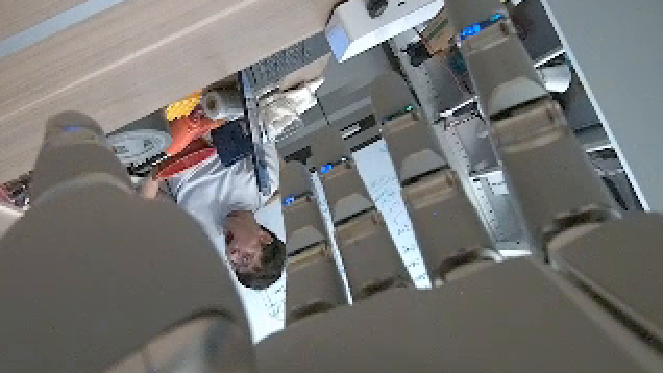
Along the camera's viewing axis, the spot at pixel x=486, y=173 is 231.9 cm out.
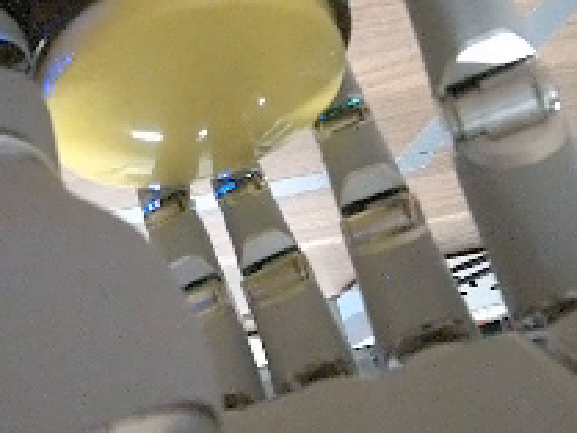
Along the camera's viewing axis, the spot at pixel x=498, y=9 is 10.7 cm out.
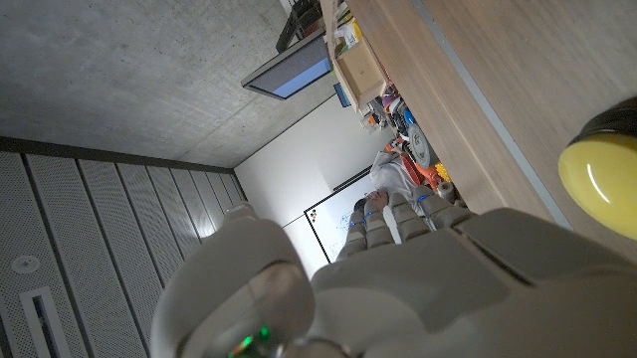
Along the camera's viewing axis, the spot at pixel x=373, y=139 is 219.9 cm out.
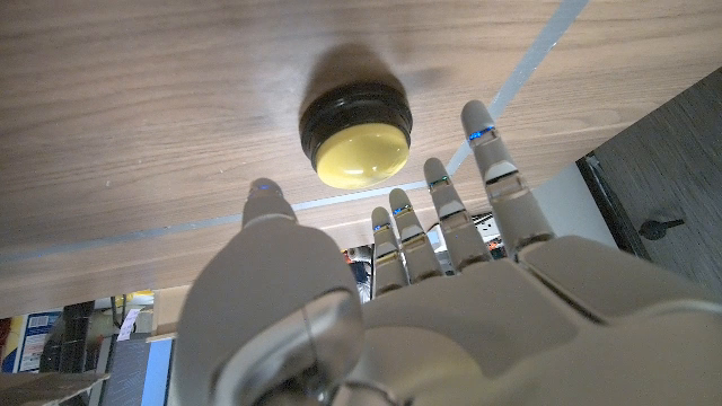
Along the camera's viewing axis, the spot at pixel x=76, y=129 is 14.8 cm out.
